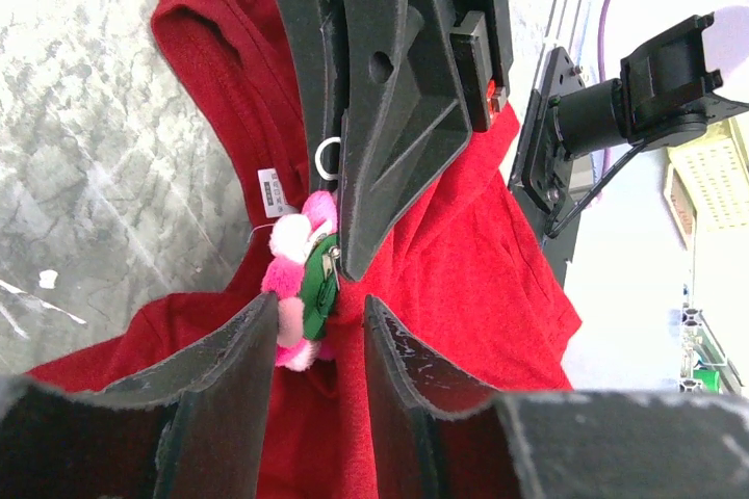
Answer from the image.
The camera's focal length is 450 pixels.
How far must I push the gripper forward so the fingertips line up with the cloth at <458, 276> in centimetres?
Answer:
11.5 centimetres
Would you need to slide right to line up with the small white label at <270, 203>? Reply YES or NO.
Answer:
NO
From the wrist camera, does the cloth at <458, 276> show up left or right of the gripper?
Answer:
right
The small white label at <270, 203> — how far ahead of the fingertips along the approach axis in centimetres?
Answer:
8.2 centimetres
